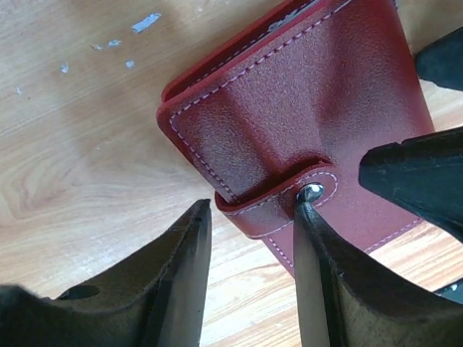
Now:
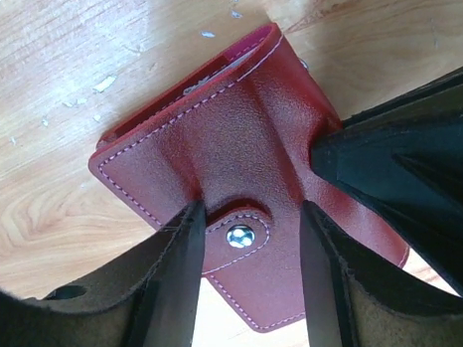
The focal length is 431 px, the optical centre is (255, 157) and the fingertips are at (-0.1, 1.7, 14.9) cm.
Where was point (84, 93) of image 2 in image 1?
[119, 33]
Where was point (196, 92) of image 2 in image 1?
[285, 28]
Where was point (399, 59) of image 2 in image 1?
[442, 11]
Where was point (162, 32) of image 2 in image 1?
out of view
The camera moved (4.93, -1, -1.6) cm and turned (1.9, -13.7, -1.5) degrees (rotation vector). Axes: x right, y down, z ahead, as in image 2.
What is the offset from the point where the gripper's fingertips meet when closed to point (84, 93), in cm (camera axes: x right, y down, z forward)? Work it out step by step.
Same point in image 1: (119, 33)
Lens distortion: small
With the camera's turn undone = (119, 33) rotated by (-1.9, 13.7, 1.5) degrees = (230, 51)
Parallax in x = 230 - 84 = 146 px
Pixels from centre = 230 - 255 = -25 px
Depth = (focal length × move right - pixels from centre × move ahead) / parallax = (431 × 4.93 - (-25) × (-1.6)) / 146 = (2124.83 - 40) / 146 = 2084.83 / 146 = 14.3 cm
Right of the camera = (x - centre x) × depth / focal length = (84 - 255) × 14.3 / 431 = -5.7 cm
Down from the camera = (y - centre y) × depth / focal length = (93 - 157) × 14.3 / 431 = -2.1 cm
From the fingertips = (right, down, depth) - fingertips = (-5.7, -2.1, 14.3) - (-0.1, 1.7, 14.9) = (-5.6, -3.8, -0.6) cm
Between the fingers? no
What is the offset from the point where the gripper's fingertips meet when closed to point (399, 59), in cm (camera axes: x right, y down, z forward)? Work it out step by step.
Same point in image 1: (442, 11)
Lens distortion: small
With the camera's turn undone = (442, 11) rotated by (-1.9, 13.7, 1.5) degrees = (583, 13)
Parallax in x = 583 - 399 = 184 px
Pixels from centre = 583 - 255 = 328 px
Depth = (focal length × move right - pixels from centre × move ahead) / parallax = (431 × 4.93 - 328 × (-1.6)) / 184 = (2124.83 - (-524.8)) / 184 = 2649.63 / 184 = 14.4 cm
Right of the camera = (x - centre x) × depth / focal length = (399 - 255) × 14.4 / 431 = 4.8 cm
Down from the camera = (y - centre y) × depth / focal length = (59 - 157) × 14.4 / 431 = -3.3 cm
From the fingertips = (right, down, depth) - fingertips = (4.8, -3.3, 14.4) - (-0.1, 1.7, 14.9) = (4.9, -5.0, -0.5) cm
Between the fingers? no
